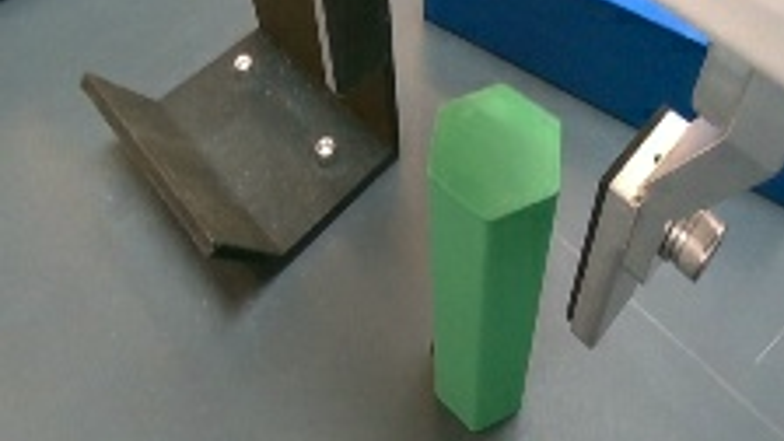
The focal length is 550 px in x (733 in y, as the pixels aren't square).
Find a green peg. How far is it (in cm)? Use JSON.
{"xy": [488, 257], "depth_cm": 15.2}
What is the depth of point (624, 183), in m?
0.115
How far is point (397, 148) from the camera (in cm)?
28.7
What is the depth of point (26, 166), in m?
0.293
